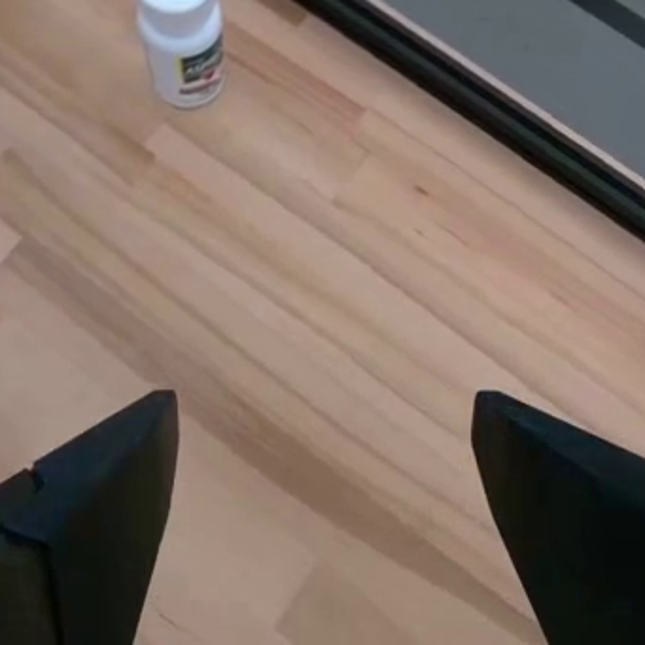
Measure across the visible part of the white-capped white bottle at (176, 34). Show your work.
Real size: about 4.6 cm
Edges: (143, 38), (221, 30)
Apparent size = sqrt((221 - 143)^2 + (38 - 30)^2) = 78 px
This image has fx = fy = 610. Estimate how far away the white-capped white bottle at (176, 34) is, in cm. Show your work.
Depth = focal length * real size / apparent size = 610 * 4.6 / 78 = 36.0 cm
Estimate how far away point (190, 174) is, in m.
0.411
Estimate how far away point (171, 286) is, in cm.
39.3
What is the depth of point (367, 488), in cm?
37.1
